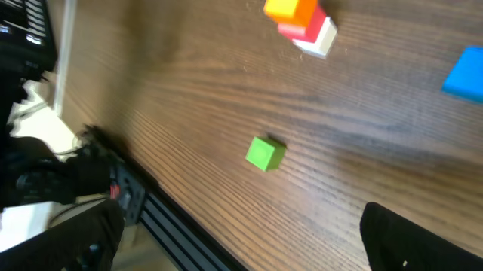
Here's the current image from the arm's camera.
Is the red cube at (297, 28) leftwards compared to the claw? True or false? False
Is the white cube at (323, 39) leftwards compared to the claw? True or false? False
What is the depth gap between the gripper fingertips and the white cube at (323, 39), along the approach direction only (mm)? 156
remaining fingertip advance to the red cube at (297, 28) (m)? 0.134
